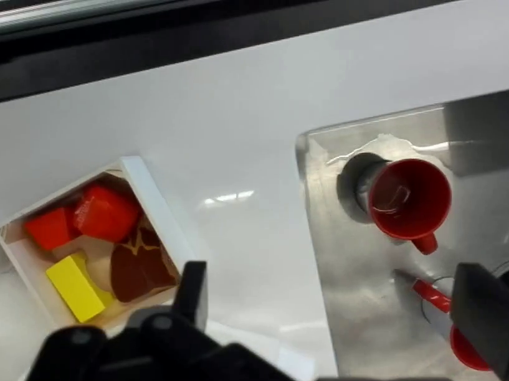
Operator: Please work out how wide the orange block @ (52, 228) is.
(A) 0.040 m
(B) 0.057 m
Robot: A
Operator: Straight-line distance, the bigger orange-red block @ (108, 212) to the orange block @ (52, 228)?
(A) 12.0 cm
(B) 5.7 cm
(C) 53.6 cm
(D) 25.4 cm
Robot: B
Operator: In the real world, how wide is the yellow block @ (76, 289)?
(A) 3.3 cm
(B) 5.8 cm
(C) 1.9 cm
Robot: A
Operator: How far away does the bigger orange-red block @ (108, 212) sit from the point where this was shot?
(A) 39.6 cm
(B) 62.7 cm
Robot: A
